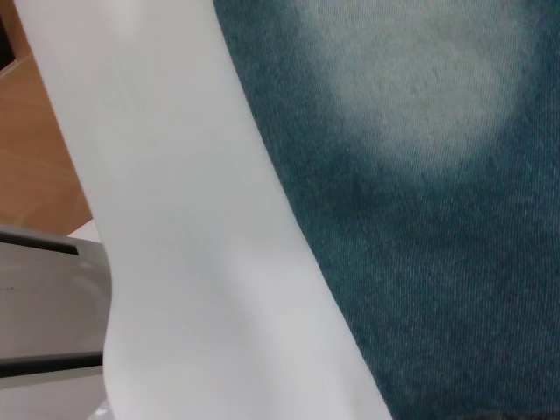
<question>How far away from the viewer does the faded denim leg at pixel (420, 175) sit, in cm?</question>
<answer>22.5 cm</answer>
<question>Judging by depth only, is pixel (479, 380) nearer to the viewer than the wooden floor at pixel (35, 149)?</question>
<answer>Yep</answer>
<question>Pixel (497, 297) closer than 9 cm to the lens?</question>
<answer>Nope</answer>
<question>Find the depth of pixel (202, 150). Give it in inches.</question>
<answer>10.3 in</answer>
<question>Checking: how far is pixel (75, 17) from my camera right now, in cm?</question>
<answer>30.3 cm</answer>
